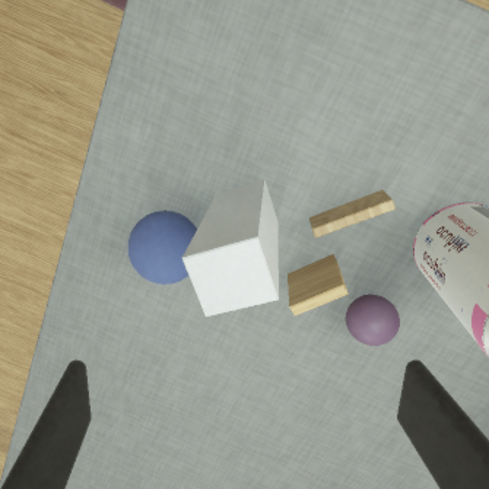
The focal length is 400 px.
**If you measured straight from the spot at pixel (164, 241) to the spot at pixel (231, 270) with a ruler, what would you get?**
about 96mm

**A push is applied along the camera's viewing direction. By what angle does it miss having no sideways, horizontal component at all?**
about 22°

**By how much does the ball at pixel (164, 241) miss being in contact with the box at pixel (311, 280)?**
about 72mm

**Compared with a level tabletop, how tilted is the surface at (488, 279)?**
about 90°

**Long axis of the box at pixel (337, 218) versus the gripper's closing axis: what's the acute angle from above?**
about 26°

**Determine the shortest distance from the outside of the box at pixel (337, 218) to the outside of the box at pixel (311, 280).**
about 28mm

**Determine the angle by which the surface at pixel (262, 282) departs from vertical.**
about 89°

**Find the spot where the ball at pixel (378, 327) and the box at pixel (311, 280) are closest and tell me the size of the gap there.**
about 28mm

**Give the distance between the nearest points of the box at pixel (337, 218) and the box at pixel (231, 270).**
about 24mm

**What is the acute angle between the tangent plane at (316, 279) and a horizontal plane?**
about 90°

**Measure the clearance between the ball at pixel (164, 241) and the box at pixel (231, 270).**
about 18mm

